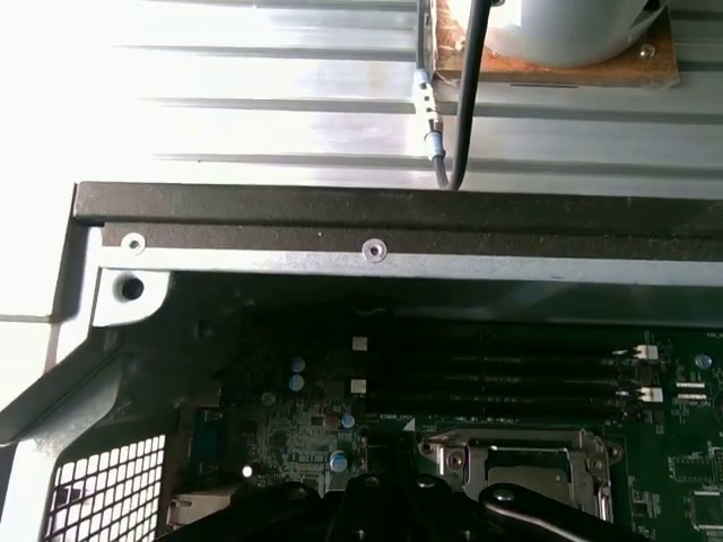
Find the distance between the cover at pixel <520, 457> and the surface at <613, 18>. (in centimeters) 25 centimeters
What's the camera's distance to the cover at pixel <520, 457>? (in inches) 9 inches
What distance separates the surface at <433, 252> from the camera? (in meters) 0.09 meters
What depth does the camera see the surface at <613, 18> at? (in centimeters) 26 centimeters
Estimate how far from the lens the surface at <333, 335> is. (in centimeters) 23 centimeters
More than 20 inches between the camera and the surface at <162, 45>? No
